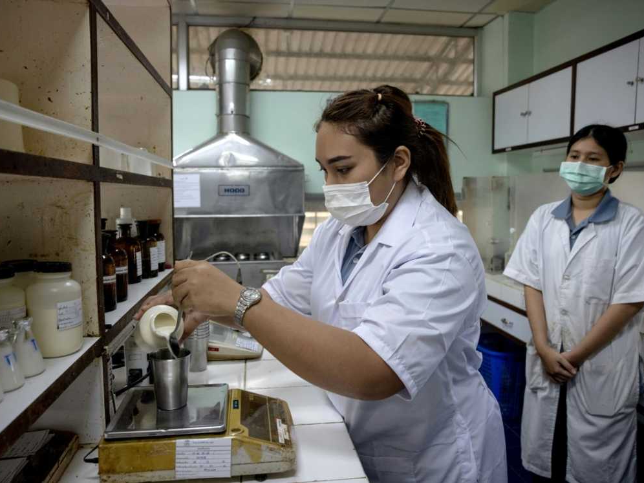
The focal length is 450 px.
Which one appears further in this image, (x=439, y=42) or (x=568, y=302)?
(x=439, y=42)

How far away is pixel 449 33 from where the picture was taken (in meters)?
3.77

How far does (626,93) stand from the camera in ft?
7.55

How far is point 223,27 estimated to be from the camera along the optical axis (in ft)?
11.7

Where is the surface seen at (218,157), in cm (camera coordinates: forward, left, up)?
(316, 72, 58)

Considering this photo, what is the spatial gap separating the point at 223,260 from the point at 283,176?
2.38 feet

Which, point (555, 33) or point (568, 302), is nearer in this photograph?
point (568, 302)

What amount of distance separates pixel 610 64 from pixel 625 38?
149 millimetres

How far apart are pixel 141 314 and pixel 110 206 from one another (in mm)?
624

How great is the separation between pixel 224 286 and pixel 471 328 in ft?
2.08

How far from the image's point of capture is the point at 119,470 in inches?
35.8

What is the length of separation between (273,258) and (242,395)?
219 cm

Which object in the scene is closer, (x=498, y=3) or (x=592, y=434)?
(x=592, y=434)

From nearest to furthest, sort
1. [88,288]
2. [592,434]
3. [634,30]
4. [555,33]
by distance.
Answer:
[88,288] < [592,434] < [634,30] < [555,33]

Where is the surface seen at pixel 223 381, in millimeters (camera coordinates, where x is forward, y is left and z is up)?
(1439, 312, -444)

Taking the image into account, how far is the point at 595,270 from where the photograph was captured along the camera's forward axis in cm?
185

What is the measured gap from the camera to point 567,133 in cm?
274

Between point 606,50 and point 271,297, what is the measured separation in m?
2.28

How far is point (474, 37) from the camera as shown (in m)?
3.82

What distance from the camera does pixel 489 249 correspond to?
11.0ft

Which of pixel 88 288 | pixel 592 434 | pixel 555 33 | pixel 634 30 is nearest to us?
pixel 88 288

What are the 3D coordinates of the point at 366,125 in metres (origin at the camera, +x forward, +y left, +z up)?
(1.11, -0.11, 0.29)

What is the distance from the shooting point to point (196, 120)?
353 centimetres
